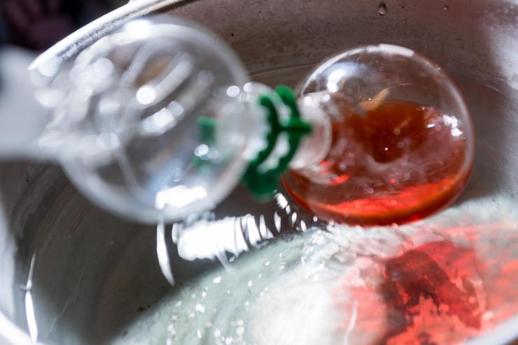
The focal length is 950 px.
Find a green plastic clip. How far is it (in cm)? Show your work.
Pixel: (295, 137)
Opposite edges: (258, 197), (292, 91)
Span in pixels = √((292 - 258)² + (197 - 91)²) = 111 px
Actual span ≈ 4.6 cm
Distance = focal length × actual span / span in pixels = 950 × 4.6 / 111 = 39.4 cm
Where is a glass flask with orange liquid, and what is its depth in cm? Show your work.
Pixel: (385, 138)
Opposite edges: (360, 223), (411, 50)
Span in pixels = √((411 - 360)² + (223 - 50)²) = 180 px
Actual span ≈ 8.2 cm
Distance = focal length × actual span / span in pixels = 950 × 8.2 / 180 = 43.3 cm
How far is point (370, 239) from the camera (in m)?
0.526
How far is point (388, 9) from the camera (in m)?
0.522
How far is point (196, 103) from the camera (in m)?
0.414
